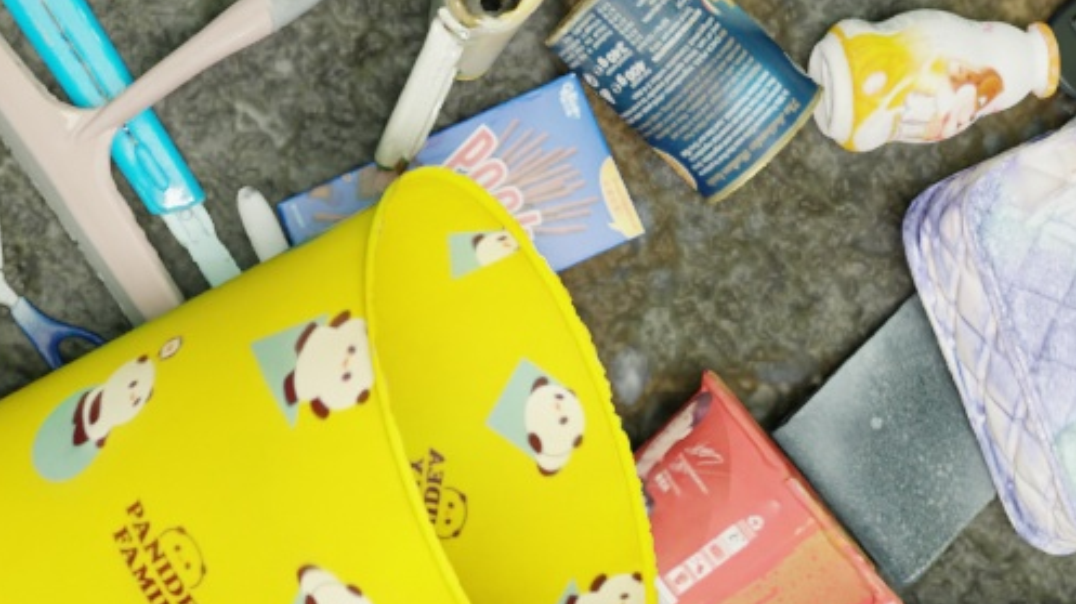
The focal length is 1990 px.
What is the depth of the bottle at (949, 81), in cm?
93.4
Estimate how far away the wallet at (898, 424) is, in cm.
94.4
